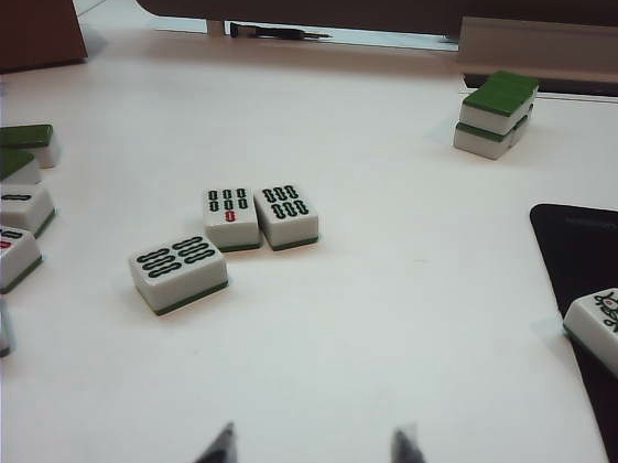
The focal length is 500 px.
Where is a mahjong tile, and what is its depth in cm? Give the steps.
Location: (174, 272)
Opposite edges: (136, 288), (223, 256)
Apparent size = sqrt((223 - 136)^2 + (288 - 256)^2) = 93 px
Physical size: about 5.1 cm
Depth = focal length * physical size / apparent size = 500 * 5.1 / 93 = 27.4 cm
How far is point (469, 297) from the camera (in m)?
0.309
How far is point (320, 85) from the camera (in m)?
0.587
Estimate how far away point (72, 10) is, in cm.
55.6
